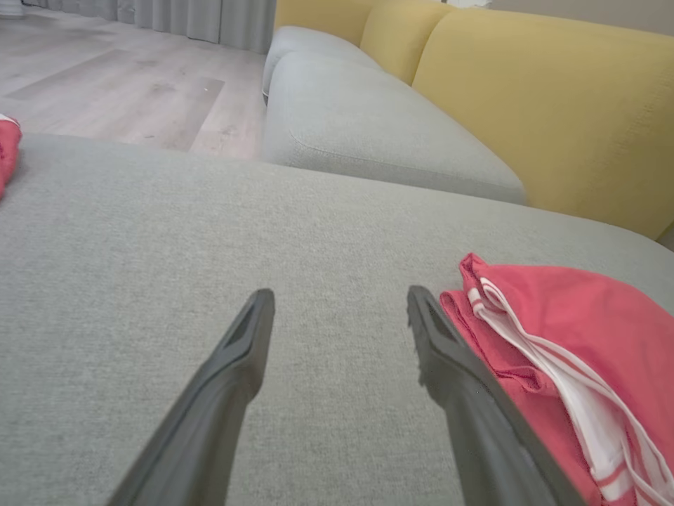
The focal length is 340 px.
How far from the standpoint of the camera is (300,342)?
0.679 feet

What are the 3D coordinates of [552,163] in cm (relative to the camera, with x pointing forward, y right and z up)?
(76.3, 48.1, 20.1)

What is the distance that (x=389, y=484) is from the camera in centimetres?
16.0

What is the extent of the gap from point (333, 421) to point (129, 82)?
213.3 centimetres

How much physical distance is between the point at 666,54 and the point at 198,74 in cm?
230.2

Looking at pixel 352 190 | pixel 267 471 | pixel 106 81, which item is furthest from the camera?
pixel 106 81

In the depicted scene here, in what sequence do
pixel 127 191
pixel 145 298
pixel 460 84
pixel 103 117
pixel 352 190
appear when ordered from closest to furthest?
pixel 145 298
pixel 127 191
pixel 352 190
pixel 460 84
pixel 103 117

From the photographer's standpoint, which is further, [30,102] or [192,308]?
[30,102]

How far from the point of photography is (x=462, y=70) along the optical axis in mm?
1200

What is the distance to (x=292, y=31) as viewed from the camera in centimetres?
215.1

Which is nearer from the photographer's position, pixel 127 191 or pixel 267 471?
pixel 267 471

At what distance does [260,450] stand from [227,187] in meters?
0.25

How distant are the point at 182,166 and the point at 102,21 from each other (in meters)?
3.70

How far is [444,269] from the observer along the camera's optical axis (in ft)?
0.98

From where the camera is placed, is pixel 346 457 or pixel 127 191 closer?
pixel 346 457

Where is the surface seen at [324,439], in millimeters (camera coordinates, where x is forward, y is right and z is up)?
(168, -6, -94)

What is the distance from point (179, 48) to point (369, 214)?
308.2cm

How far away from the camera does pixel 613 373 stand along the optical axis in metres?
0.21

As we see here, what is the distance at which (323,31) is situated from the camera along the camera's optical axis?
100.68 inches

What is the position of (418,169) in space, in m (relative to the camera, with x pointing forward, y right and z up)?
(0.676, 0.158, 0.164)

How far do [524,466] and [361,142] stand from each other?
0.67 meters

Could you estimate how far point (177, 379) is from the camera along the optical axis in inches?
6.84

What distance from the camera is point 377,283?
0.27m
